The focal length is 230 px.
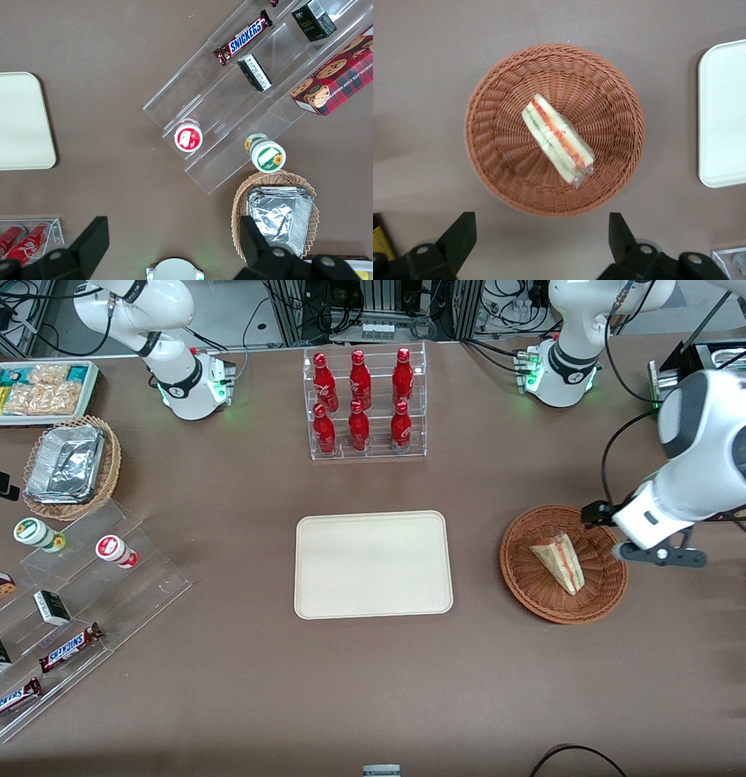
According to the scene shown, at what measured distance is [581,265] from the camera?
0.51 metres

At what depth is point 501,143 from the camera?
16.24 inches

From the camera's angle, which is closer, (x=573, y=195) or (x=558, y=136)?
(x=558, y=136)

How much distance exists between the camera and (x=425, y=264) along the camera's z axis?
0.309 feet

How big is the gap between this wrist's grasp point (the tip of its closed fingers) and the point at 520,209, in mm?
263

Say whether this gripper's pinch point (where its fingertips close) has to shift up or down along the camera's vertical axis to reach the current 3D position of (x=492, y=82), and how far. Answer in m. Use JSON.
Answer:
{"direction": "up", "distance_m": 0.143}

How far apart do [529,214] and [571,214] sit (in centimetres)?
10.8

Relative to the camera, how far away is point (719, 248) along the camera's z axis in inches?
19.65

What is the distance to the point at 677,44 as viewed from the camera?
1.231 feet

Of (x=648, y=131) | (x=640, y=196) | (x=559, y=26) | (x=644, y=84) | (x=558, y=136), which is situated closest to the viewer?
(x=558, y=136)

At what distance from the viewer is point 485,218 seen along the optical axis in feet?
1.56

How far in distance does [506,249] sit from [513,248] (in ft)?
0.05

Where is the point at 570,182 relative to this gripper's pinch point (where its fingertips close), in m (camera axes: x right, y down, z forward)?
(0.025, 0.001, 0.143)

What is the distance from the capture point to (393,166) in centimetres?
44.0

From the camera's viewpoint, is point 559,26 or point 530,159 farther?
point 530,159

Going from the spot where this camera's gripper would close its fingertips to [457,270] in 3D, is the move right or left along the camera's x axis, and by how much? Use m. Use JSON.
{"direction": "left", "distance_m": 0.043}

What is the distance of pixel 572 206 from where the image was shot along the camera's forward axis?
1.368 ft

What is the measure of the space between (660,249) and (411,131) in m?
0.57

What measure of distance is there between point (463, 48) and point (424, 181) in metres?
0.27

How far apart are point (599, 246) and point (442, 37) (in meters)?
0.51

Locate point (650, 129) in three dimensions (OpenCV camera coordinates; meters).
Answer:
(0.166, -0.025, 0.419)

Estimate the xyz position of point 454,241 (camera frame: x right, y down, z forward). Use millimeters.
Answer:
(-56, 52, 118)

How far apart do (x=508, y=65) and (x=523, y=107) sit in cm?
7.9

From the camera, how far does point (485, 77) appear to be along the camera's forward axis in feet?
1.09

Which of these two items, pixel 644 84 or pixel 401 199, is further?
pixel 401 199

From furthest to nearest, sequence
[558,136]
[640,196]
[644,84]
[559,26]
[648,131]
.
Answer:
[640,196] → [648,131] → [644,84] → [559,26] → [558,136]

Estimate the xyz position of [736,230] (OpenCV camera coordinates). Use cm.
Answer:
(37.8, 18.9, 48.5)
